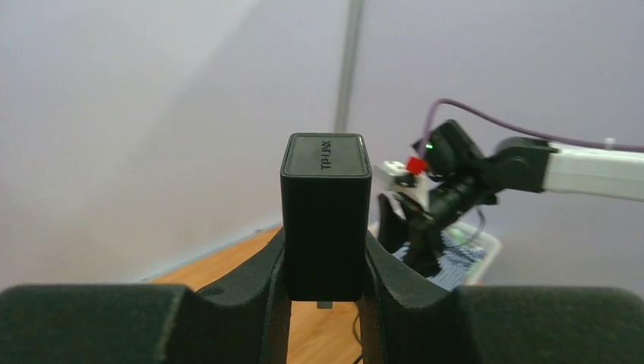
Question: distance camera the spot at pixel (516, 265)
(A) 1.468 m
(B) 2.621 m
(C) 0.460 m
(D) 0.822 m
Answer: (D)

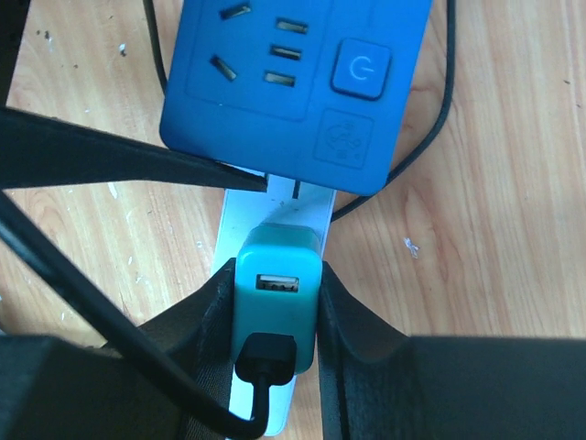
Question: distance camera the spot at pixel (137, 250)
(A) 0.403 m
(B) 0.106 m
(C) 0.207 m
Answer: (C)

